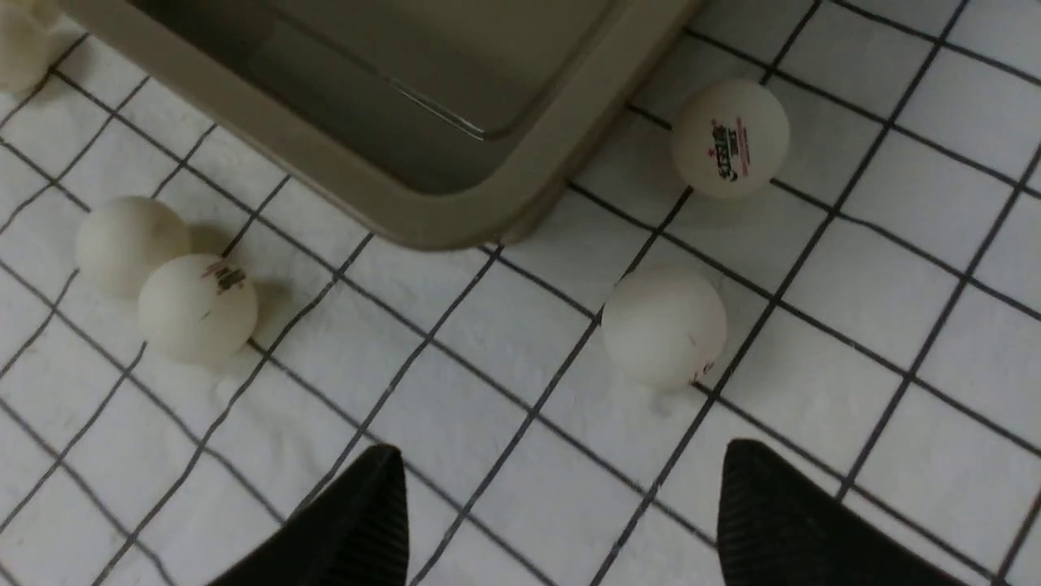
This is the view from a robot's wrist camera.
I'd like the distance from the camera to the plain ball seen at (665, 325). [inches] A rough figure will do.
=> ~10 in
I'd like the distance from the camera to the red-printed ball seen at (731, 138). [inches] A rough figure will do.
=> ~10 in
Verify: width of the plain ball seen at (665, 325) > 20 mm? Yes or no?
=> yes
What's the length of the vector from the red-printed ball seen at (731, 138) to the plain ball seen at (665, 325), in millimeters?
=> ~69 mm
